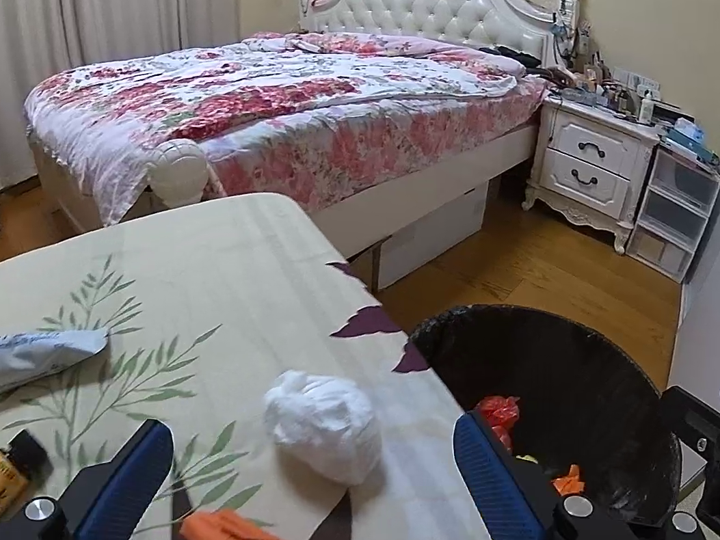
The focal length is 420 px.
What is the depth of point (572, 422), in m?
0.339
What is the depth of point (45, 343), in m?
0.218
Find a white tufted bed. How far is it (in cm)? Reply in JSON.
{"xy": [292, 119], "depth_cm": 73.0}
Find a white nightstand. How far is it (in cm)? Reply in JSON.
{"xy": [589, 165], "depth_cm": 138.9}
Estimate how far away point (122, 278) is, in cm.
31.0
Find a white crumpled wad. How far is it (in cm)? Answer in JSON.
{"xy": [323, 426], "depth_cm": 16.4}
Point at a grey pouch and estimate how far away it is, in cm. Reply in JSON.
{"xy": [37, 353], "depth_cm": 21.6}
